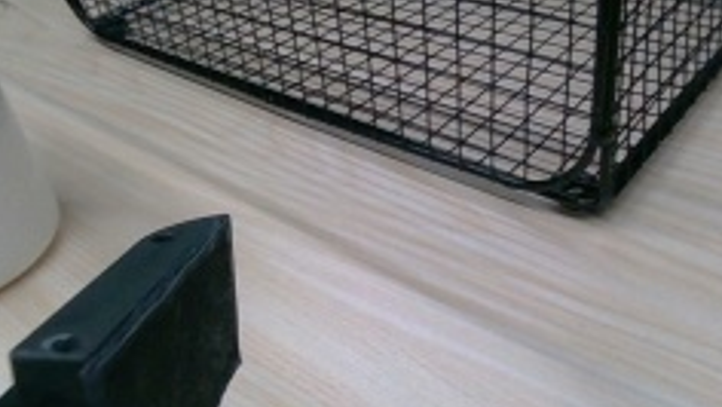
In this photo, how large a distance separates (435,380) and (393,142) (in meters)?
0.11

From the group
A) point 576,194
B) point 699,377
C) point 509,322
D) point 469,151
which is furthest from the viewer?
point 469,151

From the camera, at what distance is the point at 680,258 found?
0.649ft

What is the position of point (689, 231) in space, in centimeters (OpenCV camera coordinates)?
(10.7, 0.9, 20.7)

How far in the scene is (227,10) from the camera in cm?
39.8

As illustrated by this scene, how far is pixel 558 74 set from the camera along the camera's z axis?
289 mm

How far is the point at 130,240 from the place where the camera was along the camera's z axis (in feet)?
0.79

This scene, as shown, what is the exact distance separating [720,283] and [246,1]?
1.033 feet

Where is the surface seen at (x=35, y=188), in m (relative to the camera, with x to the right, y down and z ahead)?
(-0.107, -0.005, 0.232)

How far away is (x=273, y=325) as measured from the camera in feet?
0.66

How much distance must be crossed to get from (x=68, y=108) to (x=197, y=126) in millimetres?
74

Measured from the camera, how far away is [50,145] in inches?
11.94

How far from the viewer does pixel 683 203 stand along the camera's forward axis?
0.22 m

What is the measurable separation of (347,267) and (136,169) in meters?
0.11

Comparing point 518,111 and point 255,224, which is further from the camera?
point 518,111

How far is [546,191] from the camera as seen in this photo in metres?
0.22

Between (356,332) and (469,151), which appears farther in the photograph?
(469,151)
